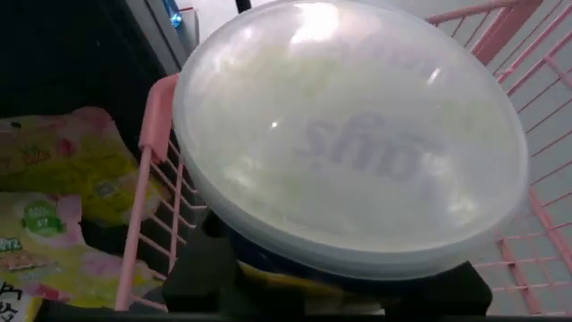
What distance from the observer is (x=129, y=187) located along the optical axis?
0.36 metres

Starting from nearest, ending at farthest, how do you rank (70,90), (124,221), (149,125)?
(149,125)
(70,90)
(124,221)

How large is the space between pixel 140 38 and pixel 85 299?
0.30 metres

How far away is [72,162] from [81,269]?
4.38 inches

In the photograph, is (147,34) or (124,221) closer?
(147,34)

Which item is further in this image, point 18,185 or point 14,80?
point 18,185

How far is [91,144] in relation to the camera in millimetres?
300

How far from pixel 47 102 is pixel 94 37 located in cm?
7.6

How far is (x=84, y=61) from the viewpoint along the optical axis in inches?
10.42

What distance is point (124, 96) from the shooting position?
293 mm

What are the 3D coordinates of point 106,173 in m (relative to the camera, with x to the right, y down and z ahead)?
(-0.203, 0.013, 0.334)

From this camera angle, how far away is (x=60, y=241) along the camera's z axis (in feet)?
0.80

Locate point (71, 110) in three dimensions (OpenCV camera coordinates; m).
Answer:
(-0.205, -0.050, 0.281)

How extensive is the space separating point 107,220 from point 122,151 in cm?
12.3

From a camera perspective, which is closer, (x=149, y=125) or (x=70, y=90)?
(x=149, y=125)

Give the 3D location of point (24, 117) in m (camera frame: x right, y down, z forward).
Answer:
(-0.246, -0.043, 0.277)

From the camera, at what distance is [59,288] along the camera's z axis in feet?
1.02

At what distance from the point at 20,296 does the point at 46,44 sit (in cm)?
32.2

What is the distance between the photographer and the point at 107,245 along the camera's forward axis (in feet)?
1.26

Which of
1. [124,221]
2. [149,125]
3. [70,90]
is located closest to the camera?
[149,125]

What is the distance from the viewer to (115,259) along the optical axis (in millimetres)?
281

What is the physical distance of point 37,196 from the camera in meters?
0.24

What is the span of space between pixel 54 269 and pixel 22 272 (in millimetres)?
43
